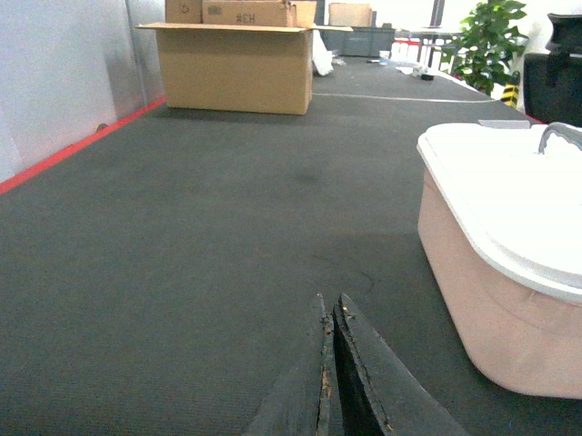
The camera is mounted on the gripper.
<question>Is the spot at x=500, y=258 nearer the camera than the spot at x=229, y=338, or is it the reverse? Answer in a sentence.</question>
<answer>The spot at x=500, y=258 and the spot at x=229, y=338 differ in depth, and the closer of them is the spot at x=500, y=258.</answer>
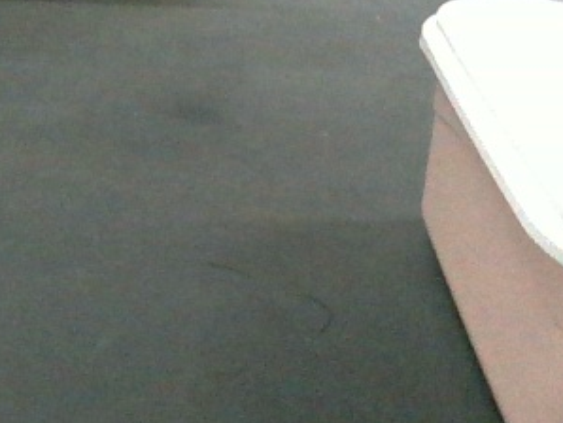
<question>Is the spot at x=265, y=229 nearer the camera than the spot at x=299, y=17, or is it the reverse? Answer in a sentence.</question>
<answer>The spot at x=265, y=229 and the spot at x=299, y=17 differ in depth, and the closer of them is the spot at x=265, y=229.</answer>
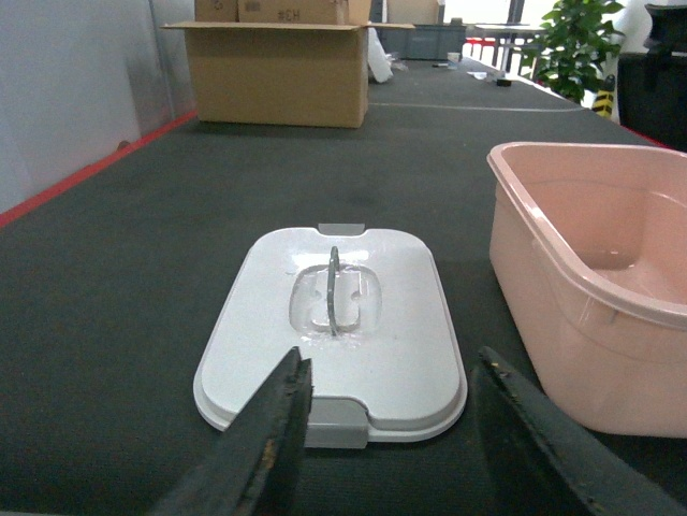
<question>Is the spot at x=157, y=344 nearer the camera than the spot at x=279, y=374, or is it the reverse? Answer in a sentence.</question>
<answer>The spot at x=157, y=344 and the spot at x=279, y=374 differ in depth, and the closer of them is the spot at x=279, y=374.</answer>
